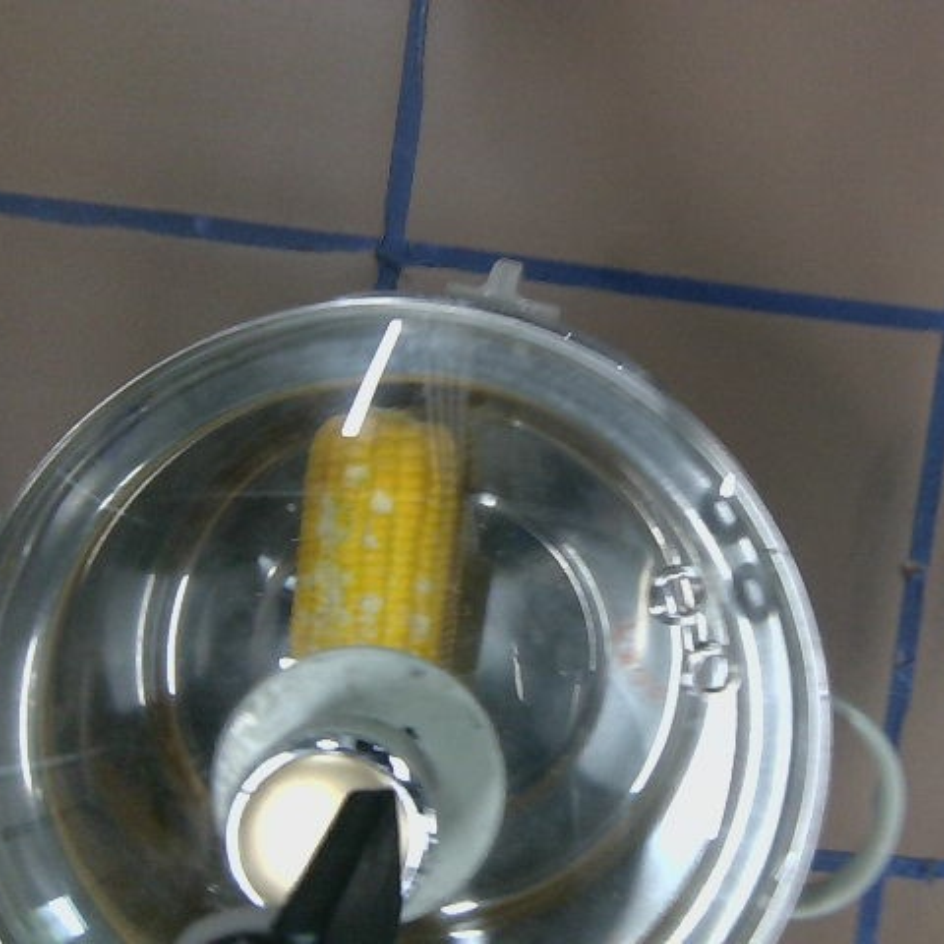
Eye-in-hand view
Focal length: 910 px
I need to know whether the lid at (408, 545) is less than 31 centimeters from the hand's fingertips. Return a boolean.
True

